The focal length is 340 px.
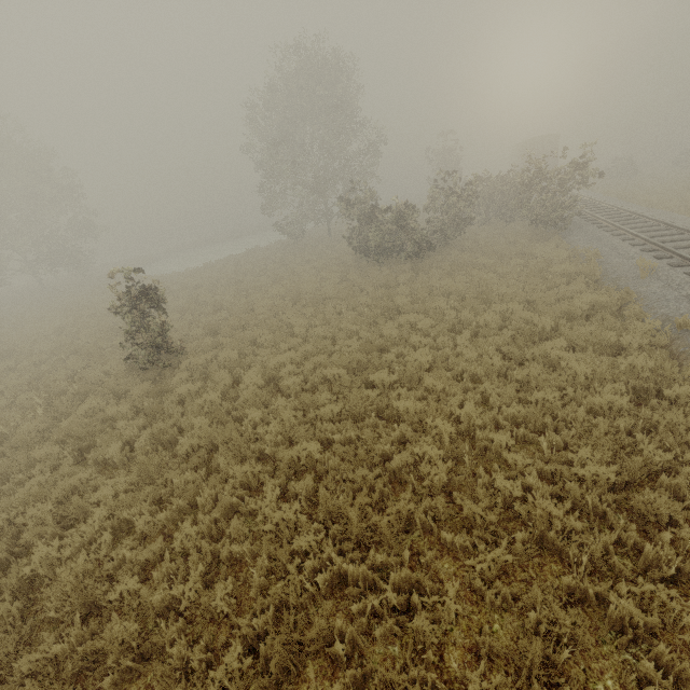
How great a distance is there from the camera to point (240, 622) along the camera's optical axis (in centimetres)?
416

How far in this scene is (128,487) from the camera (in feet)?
21.7

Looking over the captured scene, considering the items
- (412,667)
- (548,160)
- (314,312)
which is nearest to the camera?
(412,667)

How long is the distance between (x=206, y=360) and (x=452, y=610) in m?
11.0

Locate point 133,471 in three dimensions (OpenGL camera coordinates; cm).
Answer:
(-422, -253, -688)

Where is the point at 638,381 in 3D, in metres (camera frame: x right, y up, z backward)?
(5.84, -0.72, -6.86)

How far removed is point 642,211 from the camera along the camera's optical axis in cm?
1825

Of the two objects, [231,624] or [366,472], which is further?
[366,472]

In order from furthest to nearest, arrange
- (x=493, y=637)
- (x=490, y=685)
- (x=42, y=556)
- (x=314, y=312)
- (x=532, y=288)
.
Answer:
(x=314, y=312)
(x=532, y=288)
(x=42, y=556)
(x=493, y=637)
(x=490, y=685)

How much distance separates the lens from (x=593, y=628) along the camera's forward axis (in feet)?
12.4

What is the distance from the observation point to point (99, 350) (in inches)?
583

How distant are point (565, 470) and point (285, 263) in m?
22.5

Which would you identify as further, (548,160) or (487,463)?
(548,160)

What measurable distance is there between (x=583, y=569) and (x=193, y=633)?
4.91m

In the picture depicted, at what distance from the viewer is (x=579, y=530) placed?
442 centimetres

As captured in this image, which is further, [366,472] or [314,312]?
[314,312]

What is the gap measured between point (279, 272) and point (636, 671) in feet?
73.7

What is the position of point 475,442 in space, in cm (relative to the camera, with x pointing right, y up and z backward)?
(241, -180, -635)

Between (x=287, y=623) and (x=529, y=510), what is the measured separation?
351cm

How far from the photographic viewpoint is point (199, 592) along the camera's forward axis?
462cm

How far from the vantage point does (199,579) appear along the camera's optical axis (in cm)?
468
